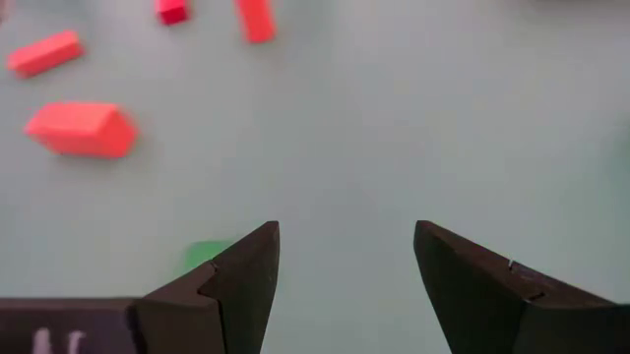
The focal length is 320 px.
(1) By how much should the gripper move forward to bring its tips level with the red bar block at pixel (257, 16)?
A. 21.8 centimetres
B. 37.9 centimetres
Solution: A.
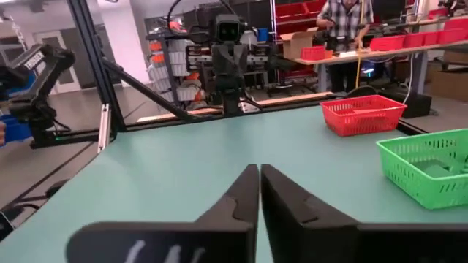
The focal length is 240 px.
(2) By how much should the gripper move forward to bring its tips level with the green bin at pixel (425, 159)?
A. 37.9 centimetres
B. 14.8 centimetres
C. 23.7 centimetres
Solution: C.
